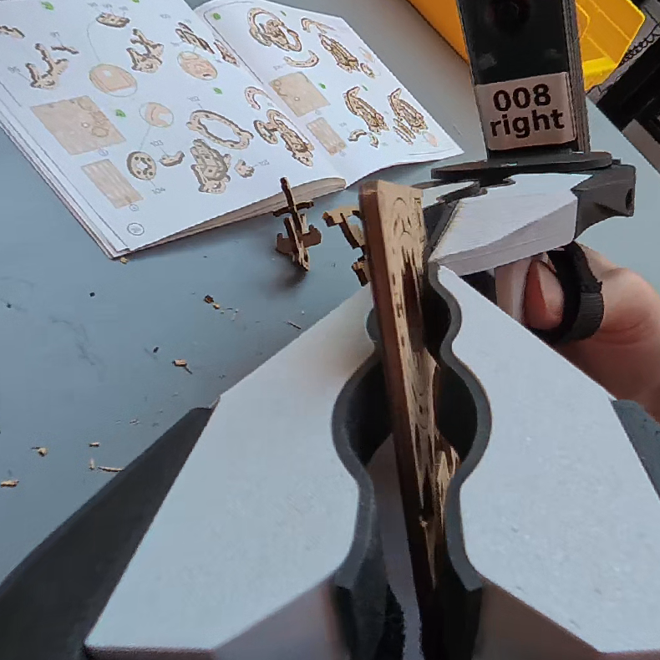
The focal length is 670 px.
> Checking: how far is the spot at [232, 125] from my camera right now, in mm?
The depth is 341mm.
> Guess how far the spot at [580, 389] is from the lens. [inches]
3.7in.
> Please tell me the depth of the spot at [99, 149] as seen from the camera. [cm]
About 30.2cm from the camera.
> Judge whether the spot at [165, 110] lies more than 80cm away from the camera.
No.
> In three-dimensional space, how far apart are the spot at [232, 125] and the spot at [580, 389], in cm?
Around 28.3cm.
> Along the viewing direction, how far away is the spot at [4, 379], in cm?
22.9cm.
